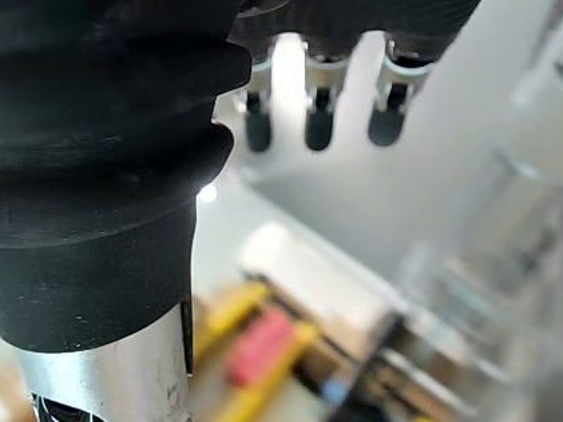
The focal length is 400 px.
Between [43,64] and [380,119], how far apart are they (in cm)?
13.6

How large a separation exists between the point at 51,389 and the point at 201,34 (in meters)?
0.075

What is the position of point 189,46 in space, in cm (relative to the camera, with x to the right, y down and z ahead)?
(-1.4, -2.5, 6.0)

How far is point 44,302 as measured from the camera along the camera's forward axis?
2.82 inches

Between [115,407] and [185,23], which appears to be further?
[115,407]

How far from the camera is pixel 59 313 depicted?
0.241ft

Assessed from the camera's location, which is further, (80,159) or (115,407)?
(115,407)

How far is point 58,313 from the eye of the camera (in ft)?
0.241

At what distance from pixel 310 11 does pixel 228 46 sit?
0.036 meters

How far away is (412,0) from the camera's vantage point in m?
0.087

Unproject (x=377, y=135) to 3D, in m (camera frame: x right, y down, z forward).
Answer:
(0.041, -0.033, 0.176)

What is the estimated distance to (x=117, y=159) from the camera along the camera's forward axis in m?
0.060

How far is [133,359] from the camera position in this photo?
8.4cm

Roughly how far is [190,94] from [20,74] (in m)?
0.022

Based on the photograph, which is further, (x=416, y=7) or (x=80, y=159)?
(x=416, y=7)

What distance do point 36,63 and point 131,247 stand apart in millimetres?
35

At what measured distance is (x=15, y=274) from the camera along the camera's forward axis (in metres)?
0.068

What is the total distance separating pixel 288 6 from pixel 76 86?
0.061m

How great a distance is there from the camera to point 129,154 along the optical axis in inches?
2.37

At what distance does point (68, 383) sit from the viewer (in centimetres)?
8.1

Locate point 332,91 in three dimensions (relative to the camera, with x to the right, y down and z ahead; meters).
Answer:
(0.020, -0.046, 0.156)
